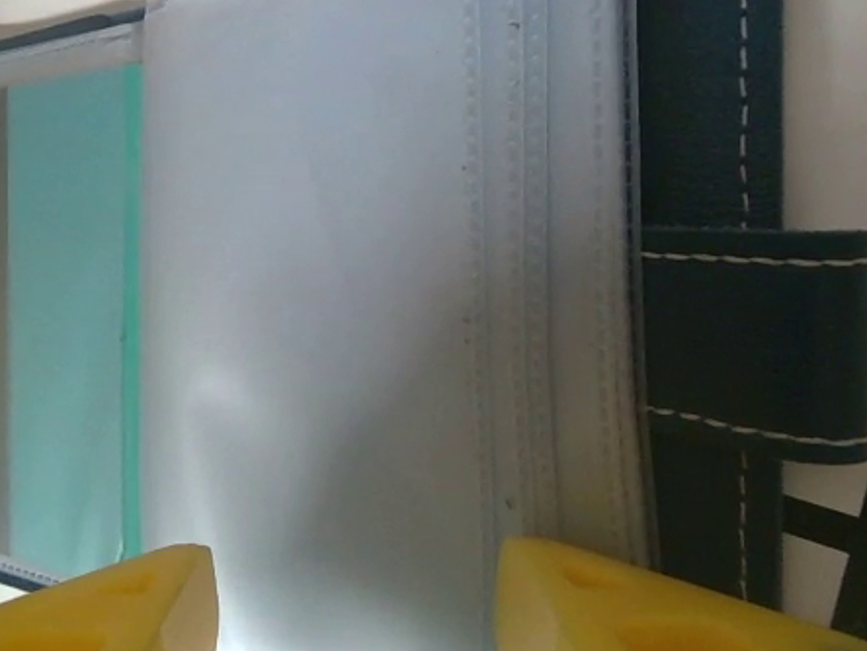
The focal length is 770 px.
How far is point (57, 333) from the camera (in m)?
0.131
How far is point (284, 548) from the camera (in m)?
0.103
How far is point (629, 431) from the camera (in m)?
0.082
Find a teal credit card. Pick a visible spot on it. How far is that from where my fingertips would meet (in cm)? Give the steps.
Where the fingertips would meet: pixel (358, 582), depth ~ 9.3 cm
Teal credit card: pixel (40, 157), depth ~ 13.3 cm
Forward = object depth - fingertip depth = 13.3 - 9.3 = 4.0 cm
Right of the fingertips ~ -5.4 cm
Down from the fingertips ~ -5.9 cm
Total distance = sqrt(forward**2 + right**2 + down**2) = sqrt(4.0**2 + (-5.4)**2 + (-5.9)**2) = 8.9 cm
